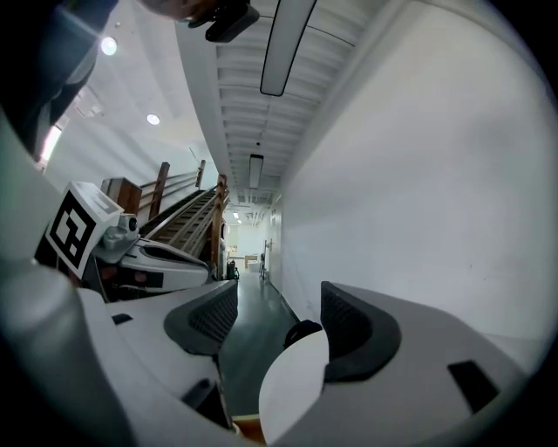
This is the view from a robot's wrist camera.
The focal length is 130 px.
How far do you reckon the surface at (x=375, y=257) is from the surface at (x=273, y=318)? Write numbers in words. one hundred seventy-one centimetres
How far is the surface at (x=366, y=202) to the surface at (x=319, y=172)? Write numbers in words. sixty-one centimetres
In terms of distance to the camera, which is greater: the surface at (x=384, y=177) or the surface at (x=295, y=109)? the surface at (x=295, y=109)
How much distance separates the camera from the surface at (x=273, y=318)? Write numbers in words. one hundred sixty-three centimetres
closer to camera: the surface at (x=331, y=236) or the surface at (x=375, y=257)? the surface at (x=375, y=257)
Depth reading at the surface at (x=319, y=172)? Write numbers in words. one hundred eleven centimetres
